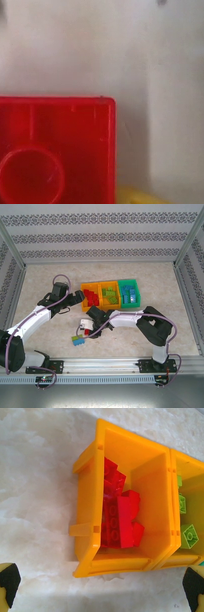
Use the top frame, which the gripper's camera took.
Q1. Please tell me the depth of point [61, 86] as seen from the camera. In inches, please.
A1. Around 3.8 inches.

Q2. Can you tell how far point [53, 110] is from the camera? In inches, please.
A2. It's about 3.1 inches away.

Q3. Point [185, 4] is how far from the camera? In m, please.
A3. Close to 0.100 metres.

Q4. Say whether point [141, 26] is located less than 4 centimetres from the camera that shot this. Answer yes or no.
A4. No.

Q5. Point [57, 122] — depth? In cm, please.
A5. Roughly 8.0 centimetres.

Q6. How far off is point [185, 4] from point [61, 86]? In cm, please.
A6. Around 3.7 centimetres, point to point.

